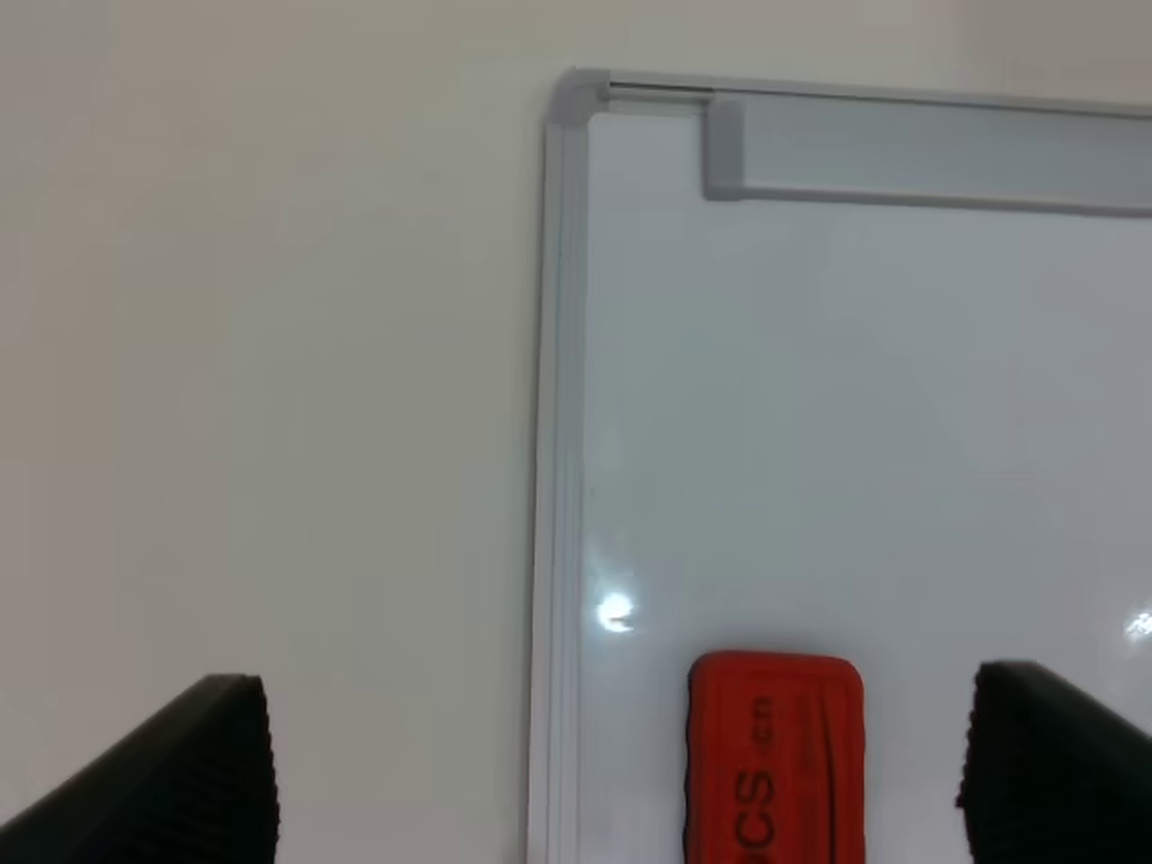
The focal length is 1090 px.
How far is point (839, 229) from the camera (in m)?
0.44
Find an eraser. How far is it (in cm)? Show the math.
Position in the image: (773, 755)
Endpoints: (688, 756), (864, 756)
Size in the image = 864 - 688 = 176 px
Real size: about 5.8 cm
Depth = focal length * real size / size in the image = 1090 * 5.8 / 176 = 35.9 cm
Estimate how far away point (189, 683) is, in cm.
37.0
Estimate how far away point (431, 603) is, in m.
0.39
